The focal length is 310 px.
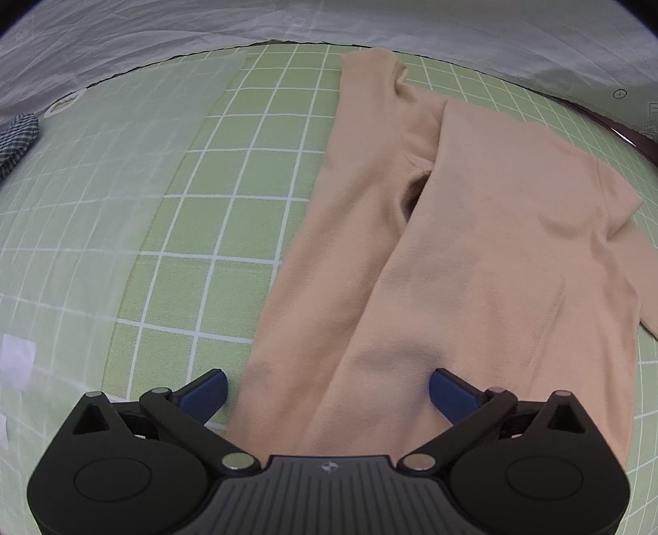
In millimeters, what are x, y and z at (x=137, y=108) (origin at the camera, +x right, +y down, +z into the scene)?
(-205, -206, 235)

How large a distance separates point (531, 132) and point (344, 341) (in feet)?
0.98

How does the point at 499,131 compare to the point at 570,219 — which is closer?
the point at 570,219

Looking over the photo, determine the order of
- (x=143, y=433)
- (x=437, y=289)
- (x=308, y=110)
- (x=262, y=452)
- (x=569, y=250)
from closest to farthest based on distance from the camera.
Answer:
(x=143, y=433) → (x=262, y=452) → (x=437, y=289) → (x=569, y=250) → (x=308, y=110)

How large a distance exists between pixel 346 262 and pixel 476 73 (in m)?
0.35

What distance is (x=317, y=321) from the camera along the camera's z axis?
140 millimetres

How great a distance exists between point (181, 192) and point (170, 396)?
0.16m

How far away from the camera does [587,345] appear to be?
160 millimetres

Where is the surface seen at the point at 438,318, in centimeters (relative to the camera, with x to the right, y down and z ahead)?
(5.4, 0.9, 14.4)

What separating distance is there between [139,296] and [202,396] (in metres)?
0.09

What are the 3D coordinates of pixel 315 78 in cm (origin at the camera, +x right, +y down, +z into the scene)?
(-1.3, -22.0, 24.7)

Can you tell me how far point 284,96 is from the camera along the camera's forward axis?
233 mm

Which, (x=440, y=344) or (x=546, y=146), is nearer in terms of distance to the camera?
(x=440, y=344)

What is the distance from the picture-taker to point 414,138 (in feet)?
0.60

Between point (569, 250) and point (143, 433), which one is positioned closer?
point (143, 433)

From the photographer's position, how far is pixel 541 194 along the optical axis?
0.639 ft

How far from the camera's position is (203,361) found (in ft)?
0.50

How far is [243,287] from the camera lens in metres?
0.17

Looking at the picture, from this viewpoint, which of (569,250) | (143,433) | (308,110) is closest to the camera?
(143,433)

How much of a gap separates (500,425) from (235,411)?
0.374ft

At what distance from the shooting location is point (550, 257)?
0.16m

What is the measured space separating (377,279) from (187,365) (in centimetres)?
11.0

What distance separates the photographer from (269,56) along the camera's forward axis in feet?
0.87
